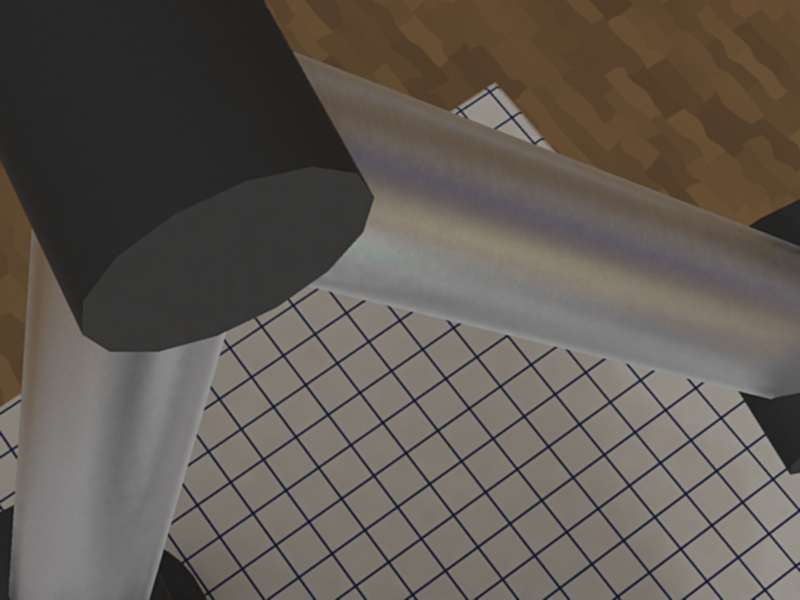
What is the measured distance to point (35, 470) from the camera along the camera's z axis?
17.58 inches

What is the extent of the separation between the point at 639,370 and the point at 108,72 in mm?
451

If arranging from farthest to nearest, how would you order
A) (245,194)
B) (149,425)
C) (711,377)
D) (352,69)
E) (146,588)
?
(352,69) → (146,588) → (711,377) → (149,425) → (245,194)

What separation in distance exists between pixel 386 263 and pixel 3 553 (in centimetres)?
26.6

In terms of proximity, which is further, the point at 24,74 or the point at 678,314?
the point at 678,314

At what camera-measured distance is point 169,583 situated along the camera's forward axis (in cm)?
65.2

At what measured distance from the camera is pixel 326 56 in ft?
5.090

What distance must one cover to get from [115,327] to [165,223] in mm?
36

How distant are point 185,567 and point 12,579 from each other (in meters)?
0.120

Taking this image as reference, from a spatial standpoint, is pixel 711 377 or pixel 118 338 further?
pixel 711 377

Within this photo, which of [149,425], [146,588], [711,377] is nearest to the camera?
[149,425]

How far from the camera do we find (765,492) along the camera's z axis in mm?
700

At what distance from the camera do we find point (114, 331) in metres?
0.323

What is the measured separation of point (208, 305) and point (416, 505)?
14.87 inches

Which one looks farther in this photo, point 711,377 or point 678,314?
point 711,377

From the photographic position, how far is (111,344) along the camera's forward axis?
1.076 ft

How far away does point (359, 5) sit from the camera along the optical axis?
61.89 inches

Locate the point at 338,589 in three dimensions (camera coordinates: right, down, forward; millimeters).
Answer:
(-25, 120, 686)

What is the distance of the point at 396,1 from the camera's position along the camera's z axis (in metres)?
1.573

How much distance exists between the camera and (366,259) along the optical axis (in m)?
0.356

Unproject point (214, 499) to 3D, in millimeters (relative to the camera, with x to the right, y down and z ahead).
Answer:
(-78, 84, 701)

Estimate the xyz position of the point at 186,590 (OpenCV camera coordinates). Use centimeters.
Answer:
(-8.4, 11.4, 65.1)

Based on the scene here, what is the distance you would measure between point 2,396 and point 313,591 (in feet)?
2.637
